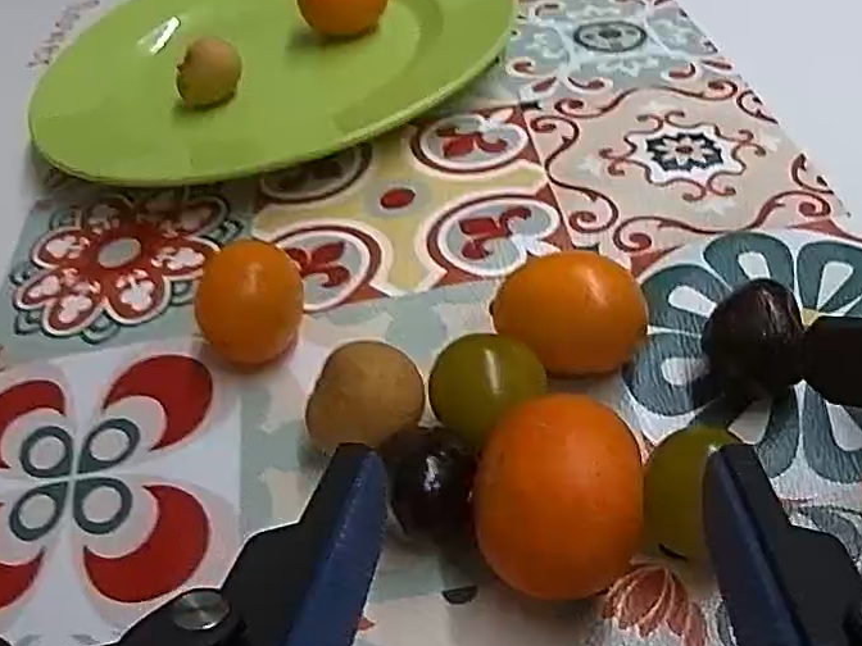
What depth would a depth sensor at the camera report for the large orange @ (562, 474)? approx. 14 centimeters
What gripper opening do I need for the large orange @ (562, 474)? approx. 3 centimeters
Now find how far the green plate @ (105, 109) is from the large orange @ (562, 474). approx. 27 centimeters
